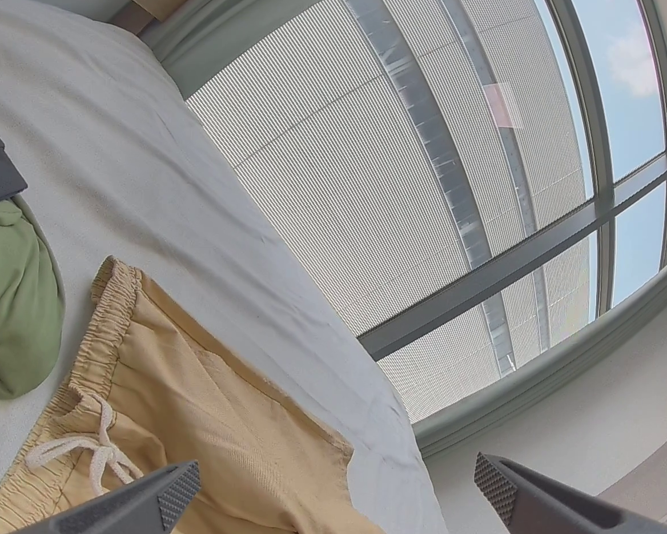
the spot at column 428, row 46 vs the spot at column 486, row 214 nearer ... the spot at column 428, row 46
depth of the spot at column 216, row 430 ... 7.2 in
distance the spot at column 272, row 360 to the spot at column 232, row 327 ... 3.8 in
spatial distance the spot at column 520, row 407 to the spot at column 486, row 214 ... 53.8 in
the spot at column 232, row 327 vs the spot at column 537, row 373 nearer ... the spot at column 232, row 327
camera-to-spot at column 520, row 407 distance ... 66.6 in
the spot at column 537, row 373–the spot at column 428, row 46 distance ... 73.5 in
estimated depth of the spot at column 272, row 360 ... 18.3 in
